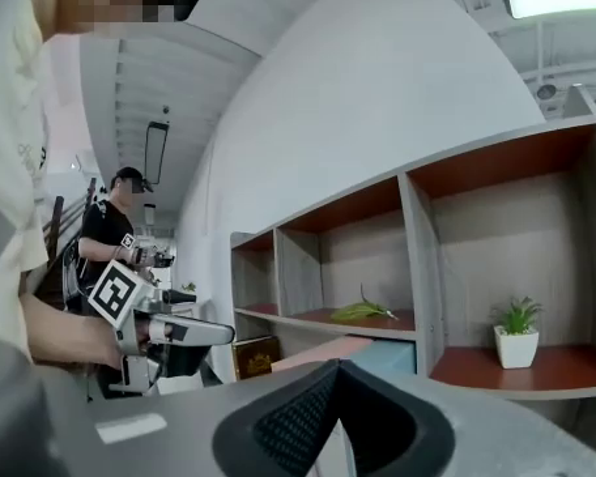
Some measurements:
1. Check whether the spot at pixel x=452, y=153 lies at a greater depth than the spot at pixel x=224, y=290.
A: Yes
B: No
B
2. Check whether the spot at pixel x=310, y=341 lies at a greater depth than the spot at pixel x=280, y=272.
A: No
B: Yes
B
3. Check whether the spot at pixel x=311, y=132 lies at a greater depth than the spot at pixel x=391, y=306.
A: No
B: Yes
B
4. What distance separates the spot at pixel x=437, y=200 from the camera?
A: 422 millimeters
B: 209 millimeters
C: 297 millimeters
C
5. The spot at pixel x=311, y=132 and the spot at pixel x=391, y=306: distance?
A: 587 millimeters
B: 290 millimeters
A
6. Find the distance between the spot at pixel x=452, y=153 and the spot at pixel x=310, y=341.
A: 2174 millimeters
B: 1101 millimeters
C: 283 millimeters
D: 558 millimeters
D
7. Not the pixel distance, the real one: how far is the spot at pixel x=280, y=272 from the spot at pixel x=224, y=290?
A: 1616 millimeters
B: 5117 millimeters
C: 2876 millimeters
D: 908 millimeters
D
